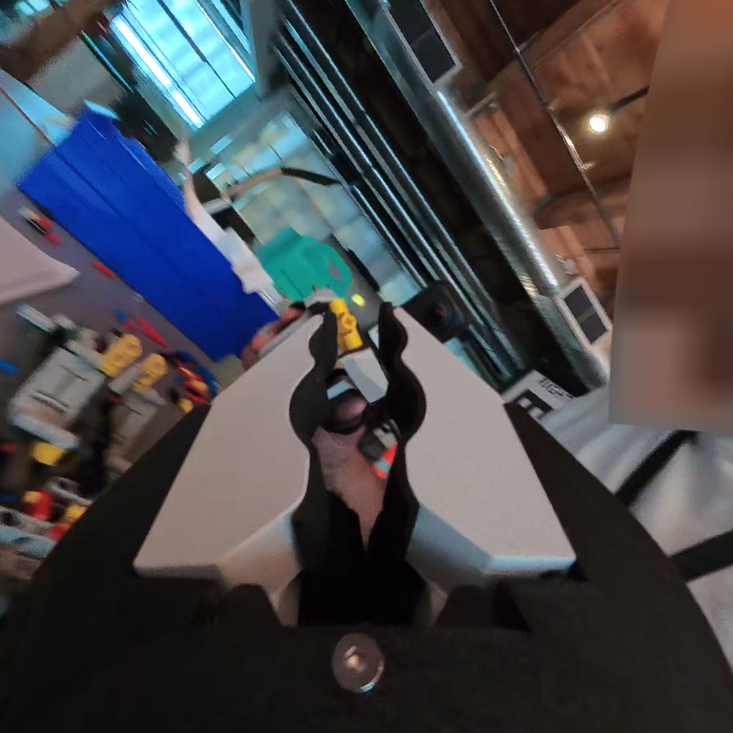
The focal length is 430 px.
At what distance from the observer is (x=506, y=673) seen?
4.9cm

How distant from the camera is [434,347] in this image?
11.6 centimetres

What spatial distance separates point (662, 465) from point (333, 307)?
11.01 inches

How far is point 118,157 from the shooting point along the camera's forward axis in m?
0.41

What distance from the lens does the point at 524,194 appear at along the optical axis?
4.45 metres

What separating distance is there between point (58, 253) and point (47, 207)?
7.6 centimetres

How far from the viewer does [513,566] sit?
0.06 meters

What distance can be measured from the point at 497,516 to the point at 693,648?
28mm

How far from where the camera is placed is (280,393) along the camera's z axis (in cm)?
9.9

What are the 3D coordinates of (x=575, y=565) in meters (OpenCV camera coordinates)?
(0.032, 0.030, 0.065)

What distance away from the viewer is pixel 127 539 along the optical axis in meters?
0.07

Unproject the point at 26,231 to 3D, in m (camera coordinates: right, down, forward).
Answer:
(-0.283, -0.112, 0.353)

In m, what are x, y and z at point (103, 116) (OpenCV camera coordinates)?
(-0.288, -0.274, 0.465)

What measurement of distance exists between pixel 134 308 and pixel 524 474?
1.509 ft

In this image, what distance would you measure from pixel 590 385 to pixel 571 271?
4.077 ft

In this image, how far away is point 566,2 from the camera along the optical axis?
284.5 cm

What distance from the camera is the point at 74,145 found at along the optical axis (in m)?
0.40

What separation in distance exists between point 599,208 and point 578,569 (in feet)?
12.00
